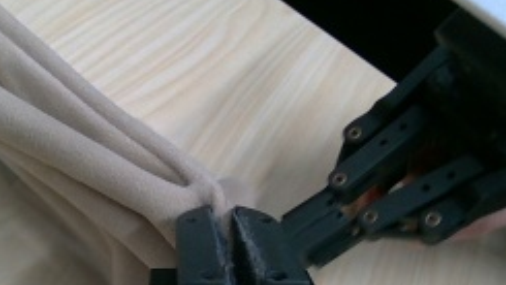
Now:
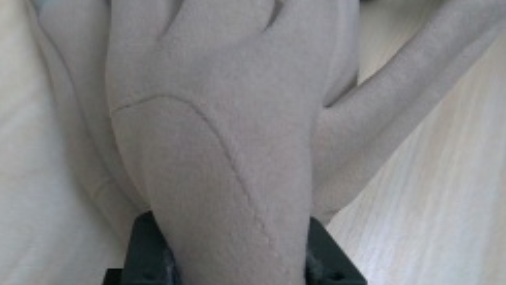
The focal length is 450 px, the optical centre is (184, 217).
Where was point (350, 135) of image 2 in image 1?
out of view
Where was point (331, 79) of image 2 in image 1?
hidden
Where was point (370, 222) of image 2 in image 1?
out of view
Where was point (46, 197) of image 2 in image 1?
out of view
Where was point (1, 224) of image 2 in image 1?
out of view
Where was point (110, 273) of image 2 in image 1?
on the gripper
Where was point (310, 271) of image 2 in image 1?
on the gripper
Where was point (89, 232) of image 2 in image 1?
out of view
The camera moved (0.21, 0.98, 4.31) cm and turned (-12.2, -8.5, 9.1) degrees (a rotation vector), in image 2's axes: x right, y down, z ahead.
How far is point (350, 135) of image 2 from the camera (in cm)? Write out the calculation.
Same point in image 1: out of view, so can't triangulate
Depth by eye ≈ 11.1 cm
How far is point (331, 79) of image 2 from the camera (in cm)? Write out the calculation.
Same point in image 1: hidden, so can't triangulate
Depth by eye ≈ 10.8 cm
